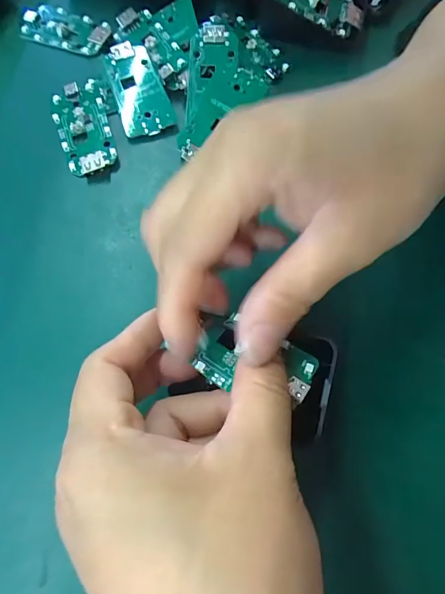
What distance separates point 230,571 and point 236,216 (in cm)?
9.2

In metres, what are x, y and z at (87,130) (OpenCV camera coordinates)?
(-0.081, -0.099, 0.233)

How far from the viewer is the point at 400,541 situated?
17.5cm

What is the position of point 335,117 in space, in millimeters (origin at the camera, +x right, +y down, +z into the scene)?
(35, -54, 119)

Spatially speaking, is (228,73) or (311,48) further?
(311,48)

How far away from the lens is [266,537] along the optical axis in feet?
0.307

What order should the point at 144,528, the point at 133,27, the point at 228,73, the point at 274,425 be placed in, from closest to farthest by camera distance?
the point at 144,528, the point at 274,425, the point at 228,73, the point at 133,27

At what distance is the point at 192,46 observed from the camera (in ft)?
0.770

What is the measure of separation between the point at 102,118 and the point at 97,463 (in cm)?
20.3

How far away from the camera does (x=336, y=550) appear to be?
0.576ft

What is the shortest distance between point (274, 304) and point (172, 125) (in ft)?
0.516

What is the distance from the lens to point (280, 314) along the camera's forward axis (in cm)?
13.2

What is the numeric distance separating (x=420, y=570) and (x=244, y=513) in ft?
0.409

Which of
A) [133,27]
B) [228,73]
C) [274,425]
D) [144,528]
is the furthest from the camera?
[133,27]

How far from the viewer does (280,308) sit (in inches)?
5.19

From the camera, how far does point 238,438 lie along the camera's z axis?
0.116 m

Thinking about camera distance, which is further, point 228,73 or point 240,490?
point 228,73

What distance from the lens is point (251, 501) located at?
0.324 ft

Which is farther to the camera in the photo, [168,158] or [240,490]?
[168,158]

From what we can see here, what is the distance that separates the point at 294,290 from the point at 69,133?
0.594 ft

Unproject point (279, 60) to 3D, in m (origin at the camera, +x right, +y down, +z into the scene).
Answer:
(0.037, -0.154, 0.255)

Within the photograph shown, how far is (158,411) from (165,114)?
17.5cm

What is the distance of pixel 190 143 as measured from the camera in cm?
22.5
